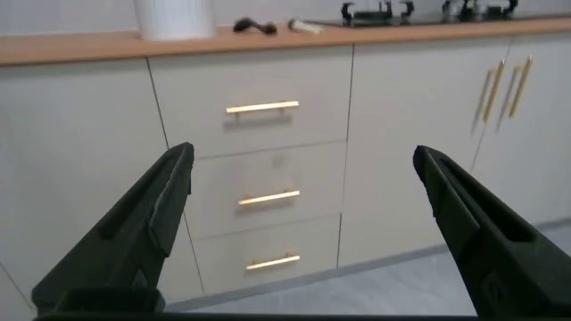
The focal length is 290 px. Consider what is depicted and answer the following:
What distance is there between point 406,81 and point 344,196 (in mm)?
334

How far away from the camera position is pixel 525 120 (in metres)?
0.851

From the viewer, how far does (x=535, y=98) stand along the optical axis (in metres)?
0.816

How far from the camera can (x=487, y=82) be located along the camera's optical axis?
74.2cm

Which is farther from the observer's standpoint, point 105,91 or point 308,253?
point 308,253

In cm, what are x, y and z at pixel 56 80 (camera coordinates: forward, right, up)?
(49.6, -39.2, 13.6)

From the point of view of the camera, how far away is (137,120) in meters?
0.564

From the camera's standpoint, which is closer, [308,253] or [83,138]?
[83,138]

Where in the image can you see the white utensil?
[304,26]

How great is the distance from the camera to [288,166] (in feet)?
2.320

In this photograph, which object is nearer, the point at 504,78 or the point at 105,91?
the point at 105,91

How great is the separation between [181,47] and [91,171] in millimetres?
316

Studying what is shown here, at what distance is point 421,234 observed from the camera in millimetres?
1001

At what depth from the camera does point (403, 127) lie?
74.5 cm

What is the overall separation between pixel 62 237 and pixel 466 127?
3.440ft

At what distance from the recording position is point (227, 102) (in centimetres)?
59.1

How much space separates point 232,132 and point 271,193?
0.650 ft

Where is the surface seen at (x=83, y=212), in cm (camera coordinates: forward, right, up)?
(63.3, -44.1, -11.6)

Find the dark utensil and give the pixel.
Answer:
(242,25)
